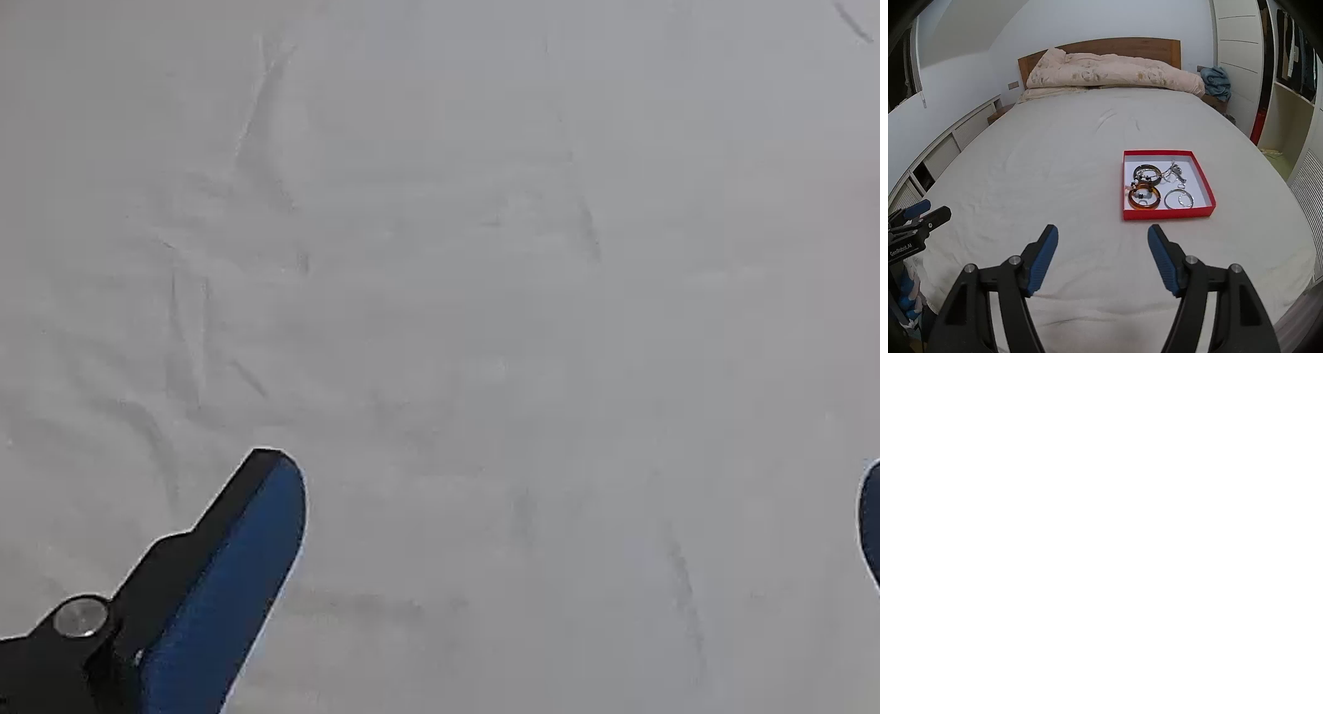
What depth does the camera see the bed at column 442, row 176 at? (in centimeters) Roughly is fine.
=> The camera sees the bed at column 442, row 176 at a depth of 49cm.
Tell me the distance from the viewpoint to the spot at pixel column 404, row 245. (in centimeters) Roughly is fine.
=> Looking through the camera, the spot at pixel column 404, row 245 is about 45cm away.
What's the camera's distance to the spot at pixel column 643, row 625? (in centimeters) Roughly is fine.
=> From the lens, the spot at pixel column 643, row 625 is about 29cm away.
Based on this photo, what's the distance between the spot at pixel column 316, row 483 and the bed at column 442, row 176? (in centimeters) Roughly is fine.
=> The real-world distance between the spot at pixel column 316, row 483 and the bed at column 442, row 176 is approximately 23cm.
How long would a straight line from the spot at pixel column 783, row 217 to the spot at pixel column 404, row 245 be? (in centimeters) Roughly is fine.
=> A straight line from the spot at pixel column 783, row 217 to the spot at pixel column 404, row 245 would be 23cm long.
